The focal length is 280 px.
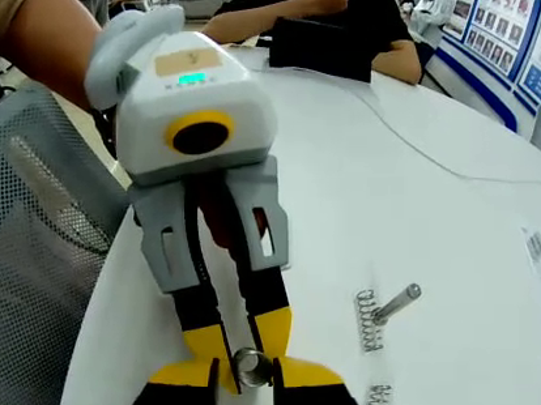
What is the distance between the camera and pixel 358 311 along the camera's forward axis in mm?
212

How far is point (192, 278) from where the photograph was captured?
0.132 meters

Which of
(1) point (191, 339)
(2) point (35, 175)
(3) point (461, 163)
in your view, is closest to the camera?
(1) point (191, 339)

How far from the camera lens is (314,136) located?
1.202ft

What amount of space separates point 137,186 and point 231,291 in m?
0.117

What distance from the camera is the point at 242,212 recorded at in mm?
144

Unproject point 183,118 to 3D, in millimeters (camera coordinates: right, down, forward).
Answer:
(-30, -30, 91)

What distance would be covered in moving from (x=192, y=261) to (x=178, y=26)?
11.8 centimetres

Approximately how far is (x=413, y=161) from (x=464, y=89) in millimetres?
3228

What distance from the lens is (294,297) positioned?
21.4 centimetres

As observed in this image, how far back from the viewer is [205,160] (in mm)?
130

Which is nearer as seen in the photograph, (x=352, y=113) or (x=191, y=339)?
(x=191, y=339)

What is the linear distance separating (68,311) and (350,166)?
0.356 meters

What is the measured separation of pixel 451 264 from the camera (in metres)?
0.257

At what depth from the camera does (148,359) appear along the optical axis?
163 mm

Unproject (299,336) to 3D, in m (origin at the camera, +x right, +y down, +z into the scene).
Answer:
(0.024, 0.102, 0.193)

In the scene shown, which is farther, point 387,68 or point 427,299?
point 387,68

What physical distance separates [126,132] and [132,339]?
15.9cm

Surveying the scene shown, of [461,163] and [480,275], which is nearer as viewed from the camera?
[480,275]

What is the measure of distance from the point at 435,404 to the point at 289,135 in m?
0.349

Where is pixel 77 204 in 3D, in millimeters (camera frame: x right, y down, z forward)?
(-198, -2, 236)

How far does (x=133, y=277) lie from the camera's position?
204 mm

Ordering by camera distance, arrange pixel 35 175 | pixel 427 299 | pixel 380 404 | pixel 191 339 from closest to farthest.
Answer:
pixel 191 339
pixel 380 404
pixel 35 175
pixel 427 299
